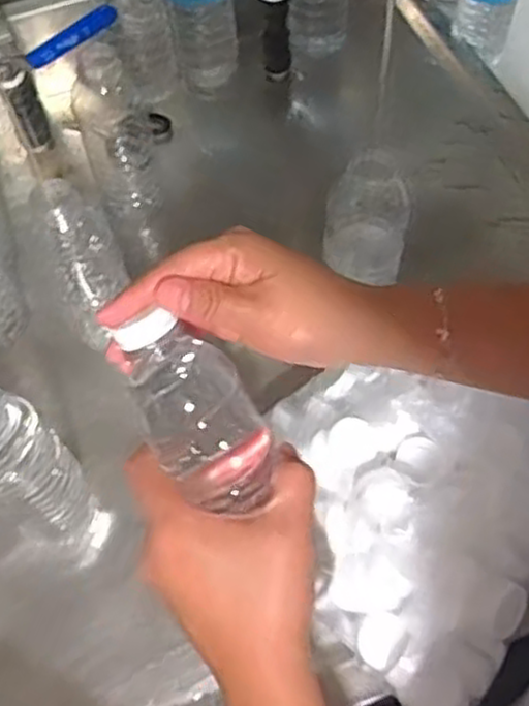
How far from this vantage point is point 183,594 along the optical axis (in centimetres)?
38.3

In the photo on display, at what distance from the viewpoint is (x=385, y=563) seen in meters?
0.479

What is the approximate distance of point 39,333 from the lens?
0.627 meters

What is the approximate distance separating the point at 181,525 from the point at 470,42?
0.609 meters

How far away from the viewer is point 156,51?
2.400ft

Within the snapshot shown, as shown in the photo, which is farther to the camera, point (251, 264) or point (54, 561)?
point (54, 561)

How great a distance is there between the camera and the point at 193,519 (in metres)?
0.385

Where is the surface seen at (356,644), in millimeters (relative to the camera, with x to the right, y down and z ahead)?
(54, 168, 487)

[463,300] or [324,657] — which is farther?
[324,657]

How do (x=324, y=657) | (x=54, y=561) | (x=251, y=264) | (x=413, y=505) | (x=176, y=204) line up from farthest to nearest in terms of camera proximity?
(x=176, y=204) → (x=54, y=561) → (x=324, y=657) → (x=413, y=505) → (x=251, y=264)

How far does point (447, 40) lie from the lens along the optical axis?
763 mm

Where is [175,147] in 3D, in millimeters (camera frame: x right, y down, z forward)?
(-85, -196, 722)

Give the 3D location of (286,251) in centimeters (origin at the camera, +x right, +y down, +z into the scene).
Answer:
(1.1, -5.1, 38.9)

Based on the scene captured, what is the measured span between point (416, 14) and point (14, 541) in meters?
0.632

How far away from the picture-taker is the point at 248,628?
0.376 metres

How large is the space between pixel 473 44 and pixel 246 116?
0.254 meters

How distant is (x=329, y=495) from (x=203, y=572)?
148 millimetres

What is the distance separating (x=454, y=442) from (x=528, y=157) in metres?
0.324

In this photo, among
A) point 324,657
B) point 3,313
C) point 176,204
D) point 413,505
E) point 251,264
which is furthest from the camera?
point 176,204

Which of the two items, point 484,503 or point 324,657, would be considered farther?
point 324,657

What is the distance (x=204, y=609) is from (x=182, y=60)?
1.722 ft

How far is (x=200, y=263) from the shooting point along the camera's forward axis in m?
0.379

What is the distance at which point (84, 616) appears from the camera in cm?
56.7
